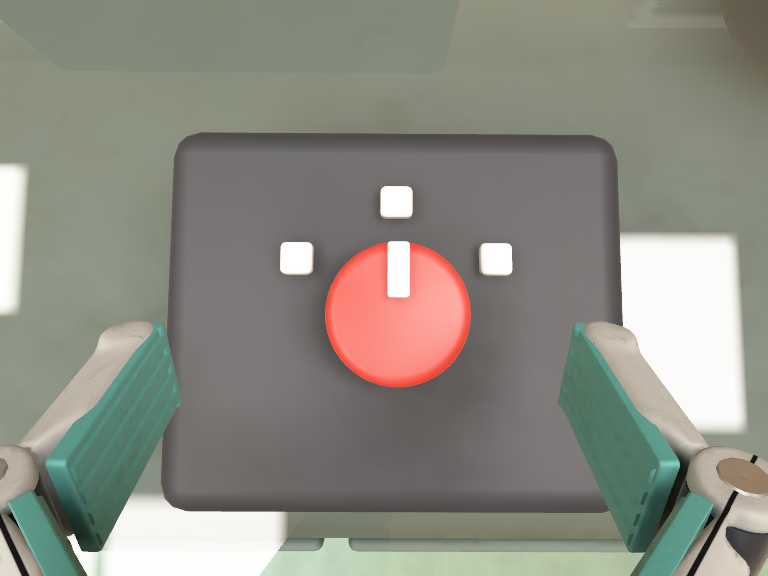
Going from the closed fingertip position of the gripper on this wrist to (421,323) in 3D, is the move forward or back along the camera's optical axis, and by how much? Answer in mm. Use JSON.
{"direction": "forward", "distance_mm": 40}

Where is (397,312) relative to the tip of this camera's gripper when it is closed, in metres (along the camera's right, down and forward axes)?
(0.008, -0.010, 0.040)

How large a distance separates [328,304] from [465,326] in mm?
45

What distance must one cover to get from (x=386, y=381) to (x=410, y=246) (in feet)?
0.146

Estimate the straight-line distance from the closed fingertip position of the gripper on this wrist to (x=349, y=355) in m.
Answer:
0.040

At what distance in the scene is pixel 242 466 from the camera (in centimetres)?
20.0

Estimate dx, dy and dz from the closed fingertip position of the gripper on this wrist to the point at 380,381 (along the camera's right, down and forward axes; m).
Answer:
(0.002, 0.012, 0.039)

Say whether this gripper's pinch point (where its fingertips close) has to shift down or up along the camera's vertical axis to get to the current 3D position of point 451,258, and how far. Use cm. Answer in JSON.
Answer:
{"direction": "up", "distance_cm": 2.9}

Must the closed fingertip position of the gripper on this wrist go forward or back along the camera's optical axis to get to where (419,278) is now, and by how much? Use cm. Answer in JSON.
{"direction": "forward", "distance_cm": 4.1}

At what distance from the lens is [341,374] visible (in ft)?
0.666

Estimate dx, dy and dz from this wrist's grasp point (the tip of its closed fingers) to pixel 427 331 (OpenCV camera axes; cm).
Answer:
(1.8, -0.4, 4.0)

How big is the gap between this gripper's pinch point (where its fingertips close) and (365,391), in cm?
7.1

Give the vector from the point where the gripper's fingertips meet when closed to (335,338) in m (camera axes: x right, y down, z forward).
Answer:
(-0.012, -0.002, 0.040)

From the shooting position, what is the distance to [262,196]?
0.685 ft

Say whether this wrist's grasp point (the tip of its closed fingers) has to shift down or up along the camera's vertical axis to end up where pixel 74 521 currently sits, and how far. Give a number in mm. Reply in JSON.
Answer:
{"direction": "down", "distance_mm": 24}

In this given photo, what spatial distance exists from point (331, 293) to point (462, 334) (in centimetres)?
4.4

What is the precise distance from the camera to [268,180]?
21.0 centimetres

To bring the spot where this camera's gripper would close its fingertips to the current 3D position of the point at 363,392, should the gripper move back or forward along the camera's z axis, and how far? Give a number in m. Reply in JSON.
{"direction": "forward", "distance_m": 0.067}

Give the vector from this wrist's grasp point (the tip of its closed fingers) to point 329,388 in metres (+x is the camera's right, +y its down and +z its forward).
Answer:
(-0.017, 0.019, 0.067)

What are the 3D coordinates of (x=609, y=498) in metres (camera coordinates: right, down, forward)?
(0.045, 0.042, 0.109)
